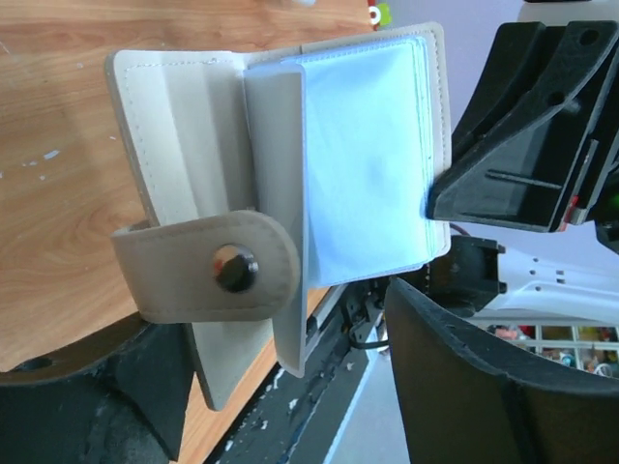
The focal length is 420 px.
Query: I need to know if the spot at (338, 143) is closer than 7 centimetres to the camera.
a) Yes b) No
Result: b
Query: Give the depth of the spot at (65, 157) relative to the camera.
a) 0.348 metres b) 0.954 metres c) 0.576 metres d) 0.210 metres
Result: d
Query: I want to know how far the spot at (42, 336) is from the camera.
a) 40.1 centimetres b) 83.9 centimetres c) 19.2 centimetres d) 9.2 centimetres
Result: c
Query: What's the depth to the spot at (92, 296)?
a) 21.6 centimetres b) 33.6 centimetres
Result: a
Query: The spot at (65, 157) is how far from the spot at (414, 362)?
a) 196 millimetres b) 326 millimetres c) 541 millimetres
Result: a
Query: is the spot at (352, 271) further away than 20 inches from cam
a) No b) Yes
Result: a
